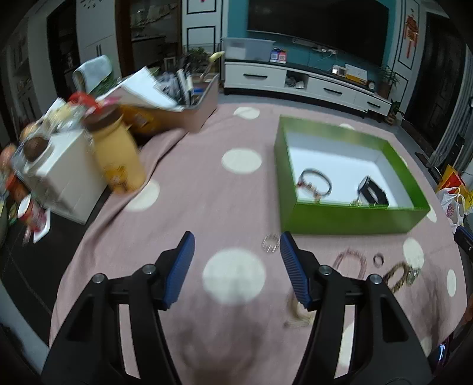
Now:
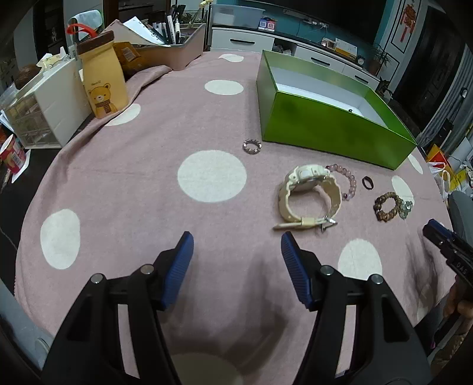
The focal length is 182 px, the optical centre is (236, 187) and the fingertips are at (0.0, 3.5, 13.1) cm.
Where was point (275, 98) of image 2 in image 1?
[295, 205]
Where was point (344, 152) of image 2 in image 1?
[359, 232]
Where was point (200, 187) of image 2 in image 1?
[224, 289]
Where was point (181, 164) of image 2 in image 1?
[205, 266]
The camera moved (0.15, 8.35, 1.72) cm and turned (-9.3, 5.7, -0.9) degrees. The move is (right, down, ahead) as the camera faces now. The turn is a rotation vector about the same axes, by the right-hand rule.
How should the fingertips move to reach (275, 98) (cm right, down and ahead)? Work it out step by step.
In image 1: (295, 205)
Lens distortion: too large to triangulate
Estimated depth ≈ 17.4 cm
Right of the camera ≈ 4.1 cm
Down from the camera ≈ -9.4 cm
From the fingertips = (right, down, depth) − fingertips = (4.1, -9.4, 17.4) − (0.0, 3.5, 13.1) = (4.1, -12.9, 4.3) cm
Between the fingers? no
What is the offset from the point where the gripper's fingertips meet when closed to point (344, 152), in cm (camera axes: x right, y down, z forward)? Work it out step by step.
In image 1: (359, 232)
Lens distortion: too large to triangulate
Estimated depth ≈ 22.8 cm
Right of the camera ≈ 15.8 cm
Down from the camera ≈ -5.2 cm
From the fingertips = (right, down, depth) − fingertips = (15.8, -5.2, 22.8) − (0.0, 3.5, 13.1) = (15.8, -8.7, 9.7) cm
Between the fingers? no
